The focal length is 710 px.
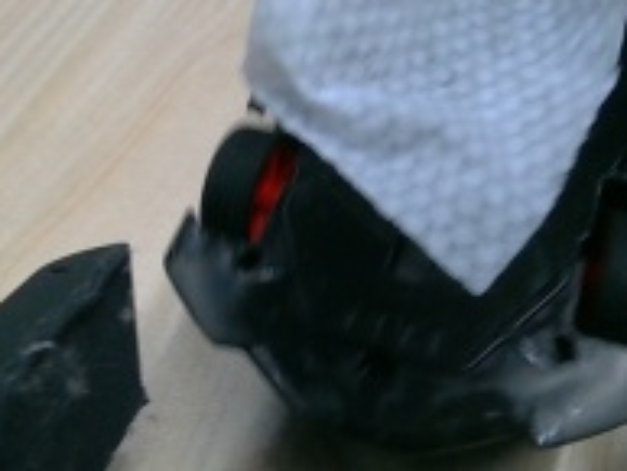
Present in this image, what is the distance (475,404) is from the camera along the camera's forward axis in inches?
3.72

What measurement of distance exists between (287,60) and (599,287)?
0.168ft

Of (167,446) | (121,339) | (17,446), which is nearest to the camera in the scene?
(17,446)

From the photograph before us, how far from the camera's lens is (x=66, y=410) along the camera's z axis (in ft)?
0.25

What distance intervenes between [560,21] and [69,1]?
13.8 cm

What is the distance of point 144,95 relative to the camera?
167 mm

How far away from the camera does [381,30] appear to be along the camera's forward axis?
98 millimetres

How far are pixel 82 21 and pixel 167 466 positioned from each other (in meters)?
0.12

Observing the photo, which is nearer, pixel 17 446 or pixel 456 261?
pixel 17 446

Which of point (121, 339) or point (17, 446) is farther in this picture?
point (121, 339)

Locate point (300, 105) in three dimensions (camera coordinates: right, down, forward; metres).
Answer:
(-0.002, -0.018, 0.096)

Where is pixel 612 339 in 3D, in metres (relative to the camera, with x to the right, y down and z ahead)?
(0.038, 0.013, 0.087)

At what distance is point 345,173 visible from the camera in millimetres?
94

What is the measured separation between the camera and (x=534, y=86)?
99mm

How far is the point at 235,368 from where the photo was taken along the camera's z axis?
12.5cm

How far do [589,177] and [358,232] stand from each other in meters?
0.03

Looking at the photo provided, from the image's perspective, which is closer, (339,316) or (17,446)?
(17,446)

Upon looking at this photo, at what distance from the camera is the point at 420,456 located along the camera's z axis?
0.367ft

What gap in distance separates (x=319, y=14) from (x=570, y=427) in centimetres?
6.6

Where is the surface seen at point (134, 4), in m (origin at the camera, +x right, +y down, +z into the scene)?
(-0.047, -0.061, 0.187)

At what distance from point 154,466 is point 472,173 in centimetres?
7.1

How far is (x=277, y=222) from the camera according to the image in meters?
0.10

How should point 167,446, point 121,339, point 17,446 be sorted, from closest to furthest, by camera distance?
point 17,446, point 121,339, point 167,446
